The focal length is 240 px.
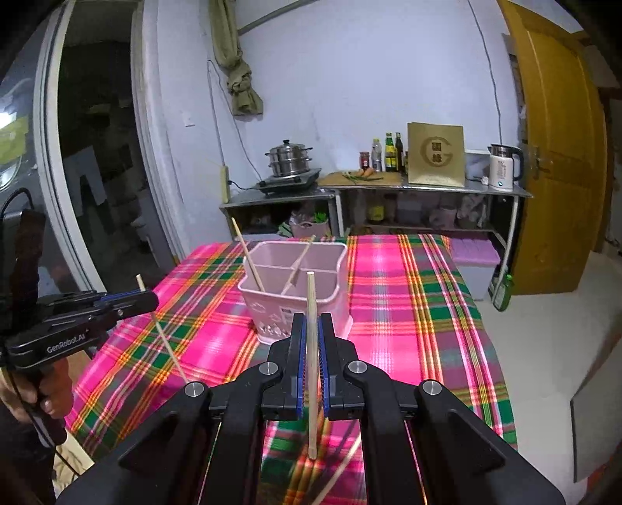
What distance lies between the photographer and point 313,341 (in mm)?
117

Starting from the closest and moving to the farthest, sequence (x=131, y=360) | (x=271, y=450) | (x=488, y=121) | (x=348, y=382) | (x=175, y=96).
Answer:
(x=348, y=382) → (x=271, y=450) → (x=131, y=360) → (x=175, y=96) → (x=488, y=121)

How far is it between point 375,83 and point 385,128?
316 millimetres

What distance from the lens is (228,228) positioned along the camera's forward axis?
1.499 metres

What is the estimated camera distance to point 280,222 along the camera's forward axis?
1.506 meters

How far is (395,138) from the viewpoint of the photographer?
50.95 inches

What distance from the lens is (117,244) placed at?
2.364 metres

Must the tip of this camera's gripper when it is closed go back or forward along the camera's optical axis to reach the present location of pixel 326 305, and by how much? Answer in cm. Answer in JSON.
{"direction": "forward", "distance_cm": 15.4}

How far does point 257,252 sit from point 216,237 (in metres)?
1.162

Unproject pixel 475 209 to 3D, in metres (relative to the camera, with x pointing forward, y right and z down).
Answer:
(1.206, 1.037, -0.319)

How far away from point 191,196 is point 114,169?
203.3cm

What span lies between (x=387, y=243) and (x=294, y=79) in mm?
1409

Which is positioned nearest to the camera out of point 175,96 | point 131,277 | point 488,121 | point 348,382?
point 348,382

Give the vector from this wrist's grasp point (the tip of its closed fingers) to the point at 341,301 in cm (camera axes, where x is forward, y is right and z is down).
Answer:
(18.4, 4.1, 1.8)

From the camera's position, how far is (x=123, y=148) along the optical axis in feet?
6.524

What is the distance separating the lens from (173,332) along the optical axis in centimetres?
41.3

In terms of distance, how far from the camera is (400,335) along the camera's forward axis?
0.337 metres

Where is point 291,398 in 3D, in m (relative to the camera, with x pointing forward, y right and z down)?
(0.068, -0.006, 0.044)

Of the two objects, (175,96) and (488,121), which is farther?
(488,121)

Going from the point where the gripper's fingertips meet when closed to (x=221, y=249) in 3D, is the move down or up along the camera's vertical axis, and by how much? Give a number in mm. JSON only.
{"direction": "up", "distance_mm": 72}

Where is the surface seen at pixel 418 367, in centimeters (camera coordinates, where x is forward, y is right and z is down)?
(27.9, 14.9, 14.6)

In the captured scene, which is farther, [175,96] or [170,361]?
[175,96]

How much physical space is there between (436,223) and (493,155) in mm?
594

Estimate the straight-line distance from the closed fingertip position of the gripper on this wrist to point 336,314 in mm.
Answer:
181

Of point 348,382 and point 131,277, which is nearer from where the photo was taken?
point 348,382

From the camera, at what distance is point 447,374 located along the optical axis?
25.5cm

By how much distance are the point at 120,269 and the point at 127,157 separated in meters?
1.402
